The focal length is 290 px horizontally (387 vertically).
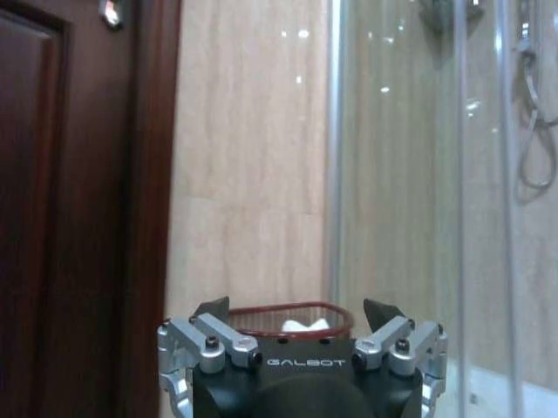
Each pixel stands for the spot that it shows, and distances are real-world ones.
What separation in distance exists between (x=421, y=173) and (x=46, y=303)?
1274 mm

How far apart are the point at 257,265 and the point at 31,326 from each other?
0.45 m

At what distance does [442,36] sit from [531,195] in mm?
687

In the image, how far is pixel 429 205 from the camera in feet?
4.15

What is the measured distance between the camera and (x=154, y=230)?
22.33 inches

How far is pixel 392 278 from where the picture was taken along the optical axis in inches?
42.49

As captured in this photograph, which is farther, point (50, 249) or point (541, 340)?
point (541, 340)

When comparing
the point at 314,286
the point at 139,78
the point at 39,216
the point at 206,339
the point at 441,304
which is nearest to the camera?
the point at 206,339

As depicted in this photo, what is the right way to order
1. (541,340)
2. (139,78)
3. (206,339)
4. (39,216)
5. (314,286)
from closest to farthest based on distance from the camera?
(206,339) < (39,216) < (139,78) < (314,286) < (541,340)

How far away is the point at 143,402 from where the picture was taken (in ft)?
1.79

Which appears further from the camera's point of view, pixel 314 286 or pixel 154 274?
pixel 314 286

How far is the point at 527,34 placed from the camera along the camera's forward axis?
1.20 m

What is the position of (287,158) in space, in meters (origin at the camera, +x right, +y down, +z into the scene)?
(0.001, -0.118, 0.790)

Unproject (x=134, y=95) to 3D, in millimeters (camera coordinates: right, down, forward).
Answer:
(-343, -203, 639)

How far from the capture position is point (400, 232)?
111.8cm

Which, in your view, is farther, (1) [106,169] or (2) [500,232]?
(2) [500,232]

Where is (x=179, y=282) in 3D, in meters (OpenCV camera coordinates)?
(-0.228, 0.107, 0.604)

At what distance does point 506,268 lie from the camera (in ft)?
3.88

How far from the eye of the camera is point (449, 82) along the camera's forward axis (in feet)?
4.61

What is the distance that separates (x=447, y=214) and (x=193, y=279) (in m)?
1.21

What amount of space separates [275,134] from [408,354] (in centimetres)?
68.4

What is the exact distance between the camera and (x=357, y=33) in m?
0.97

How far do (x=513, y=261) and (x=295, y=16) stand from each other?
3.646ft
